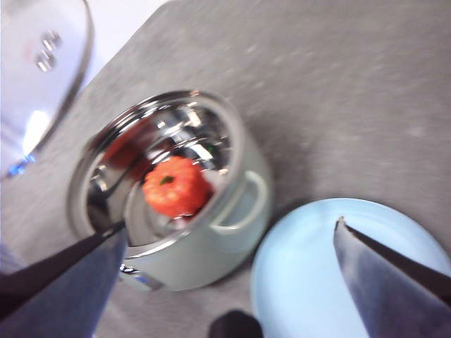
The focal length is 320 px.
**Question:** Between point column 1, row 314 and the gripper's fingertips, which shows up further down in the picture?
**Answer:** Point column 1, row 314.

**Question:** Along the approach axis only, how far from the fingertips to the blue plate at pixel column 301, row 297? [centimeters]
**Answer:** Approximately 16.5 cm.

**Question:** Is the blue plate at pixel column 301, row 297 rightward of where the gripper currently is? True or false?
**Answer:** True.

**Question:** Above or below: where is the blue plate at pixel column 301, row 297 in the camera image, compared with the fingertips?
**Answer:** Below.

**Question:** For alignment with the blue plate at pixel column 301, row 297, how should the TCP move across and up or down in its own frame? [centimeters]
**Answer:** Right by 7.9 cm; down by 19.2 cm.

